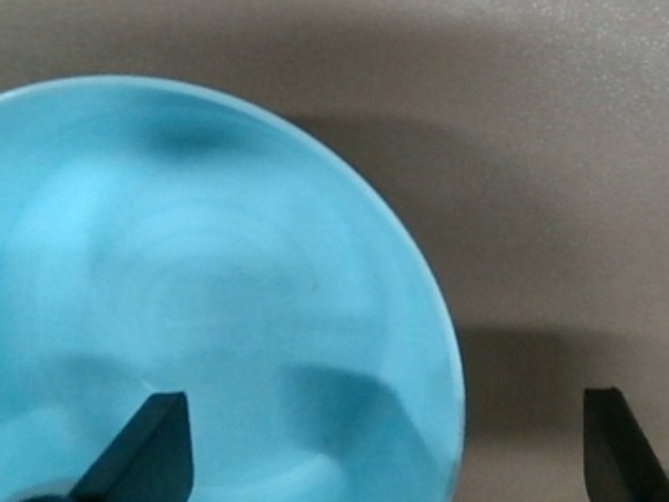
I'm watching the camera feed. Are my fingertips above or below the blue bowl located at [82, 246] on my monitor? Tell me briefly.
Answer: The fingertips appear below the blue bowl located at [82, 246] in the camera image.
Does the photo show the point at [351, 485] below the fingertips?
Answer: Yes.
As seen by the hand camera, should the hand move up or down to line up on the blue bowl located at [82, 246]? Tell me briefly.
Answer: Up, in the camera frame.
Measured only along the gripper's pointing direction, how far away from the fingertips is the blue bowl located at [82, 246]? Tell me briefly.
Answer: About 1.3 cm.
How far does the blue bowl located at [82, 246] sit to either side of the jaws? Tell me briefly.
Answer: 7.2 cm to the left, roughly.
